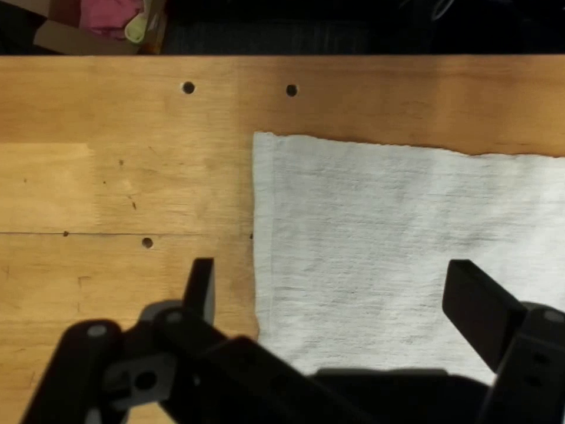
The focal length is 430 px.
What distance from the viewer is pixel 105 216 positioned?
35.1 cm

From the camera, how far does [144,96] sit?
33.1 centimetres

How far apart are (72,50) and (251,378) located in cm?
105.8

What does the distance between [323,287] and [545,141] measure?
208mm

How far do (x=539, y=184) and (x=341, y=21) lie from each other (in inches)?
35.75

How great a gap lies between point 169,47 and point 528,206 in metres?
1.023

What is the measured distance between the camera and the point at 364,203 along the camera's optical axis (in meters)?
0.357

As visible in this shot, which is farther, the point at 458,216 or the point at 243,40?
the point at 243,40

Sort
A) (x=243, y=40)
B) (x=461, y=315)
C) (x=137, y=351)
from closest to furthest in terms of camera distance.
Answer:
(x=137, y=351)
(x=461, y=315)
(x=243, y=40)

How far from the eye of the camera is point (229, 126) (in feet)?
1.114

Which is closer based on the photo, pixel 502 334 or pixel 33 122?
pixel 502 334

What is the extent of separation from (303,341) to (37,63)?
12.41 inches

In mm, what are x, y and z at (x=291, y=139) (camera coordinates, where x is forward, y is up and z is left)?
(343, 58, -7)

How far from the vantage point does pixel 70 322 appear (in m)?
0.371

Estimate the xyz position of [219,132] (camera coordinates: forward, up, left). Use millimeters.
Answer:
(340, 63, 51)

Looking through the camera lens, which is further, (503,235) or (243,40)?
(243,40)

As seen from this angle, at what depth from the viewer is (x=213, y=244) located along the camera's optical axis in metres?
0.361

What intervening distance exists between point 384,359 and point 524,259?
144mm

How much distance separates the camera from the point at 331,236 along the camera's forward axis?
36.2cm

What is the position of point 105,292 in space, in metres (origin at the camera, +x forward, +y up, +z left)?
(0.366, -0.070, 0.154)

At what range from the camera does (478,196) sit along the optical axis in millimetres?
359

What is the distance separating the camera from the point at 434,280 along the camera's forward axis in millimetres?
374

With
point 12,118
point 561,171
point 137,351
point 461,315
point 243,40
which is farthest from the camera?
point 243,40
